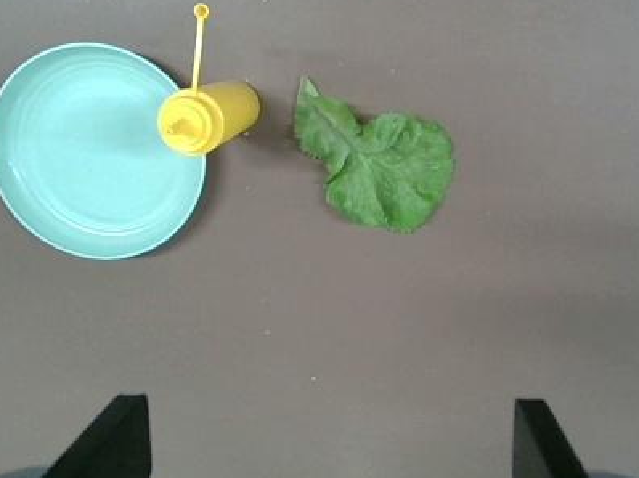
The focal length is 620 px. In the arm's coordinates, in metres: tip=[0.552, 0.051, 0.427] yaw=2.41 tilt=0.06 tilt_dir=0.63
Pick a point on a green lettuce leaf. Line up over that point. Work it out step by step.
Green lettuce leaf: at (390, 164)
Where the gripper would land: (367, 173)
Gap right in the picture ≈ 0.022 m
Gap up in the picture ≈ 0.007 m
Picture right, in the arm's axes = (cos(yaw), sin(yaw)) = (cos(2.41), sin(2.41)) = (-0.744, 0.668)
Picture up, in the arm's axes = (-sin(yaw), cos(yaw)) = (-0.668, -0.744)
Move = gap right * picture right + gap up * picture up = 0.022 * (-0.744, 0.668) + 0.007 * (-0.668, -0.744) = (-0.021, 0.009) m
Goal = tip + move = (0.552, 0.051) + (-0.021, 0.009) = (0.531, 0.060) m
Distance to move = sqrt((-0.021)^2 + 0.009^2) = 0.023 m
Lined up to begin with (within 0.02 m)? 0.023 >= 0.02, so no
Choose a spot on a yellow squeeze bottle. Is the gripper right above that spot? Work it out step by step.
Yellow squeeze bottle: at (198, 119)
Where the gripper would land: (367, 173)
Gap right in the picture ≈ -0.112 m
Gap up in the picture ≈ 0.061 m
Picture right, in the arm's axes = (cos(yaw), sin(yaw)) = (cos(2.41), sin(2.41)) = (-0.744, 0.668)
Picture up, in the arm's axes = (-sin(yaw), cos(yaw)) = (-0.668, -0.744)
Move = gap right * picture right + gap up * picture up = -0.112 * (-0.744, 0.668) + 0.061 * (-0.668, -0.744) = (0.043, -0.120) m
Goal = tip + move = (0.552, 0.051) + (0.043, -0.120) = (0.595, -0.069) m
Distance to move = sqrt(0.043^2 + (-0.120)^2) = 0.127 m
Lined up (within 0.02 m)? 0.127 >= 0.02, so no
